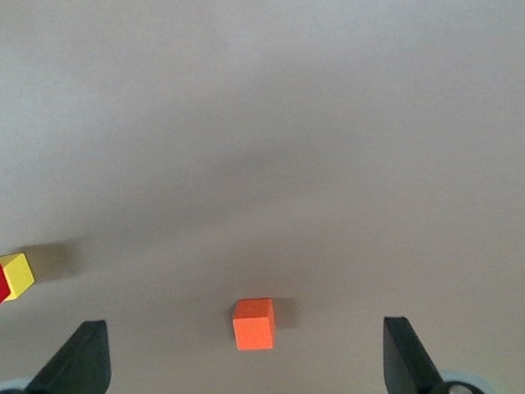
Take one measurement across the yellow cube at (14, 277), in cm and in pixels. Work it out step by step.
Physical size ≈ 5.7 cm
Edge pixels: (6, 255), (21, 292)
Size in the image = sqrt((21 - 6)^2 + (292 - 255)^2) = 40 px
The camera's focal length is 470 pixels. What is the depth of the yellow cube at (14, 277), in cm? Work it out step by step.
Distance = focal length * physical size / size in the image = 470 * 5.7 / 40 = 67.0 cm
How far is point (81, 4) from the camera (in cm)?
58.5
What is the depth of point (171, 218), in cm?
65.3
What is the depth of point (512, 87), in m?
0.572
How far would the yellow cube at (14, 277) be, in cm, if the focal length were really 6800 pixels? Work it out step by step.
Distance = focal length * physical size / size in the image = 6800 * 5.7 / 40 = 969.0 cm
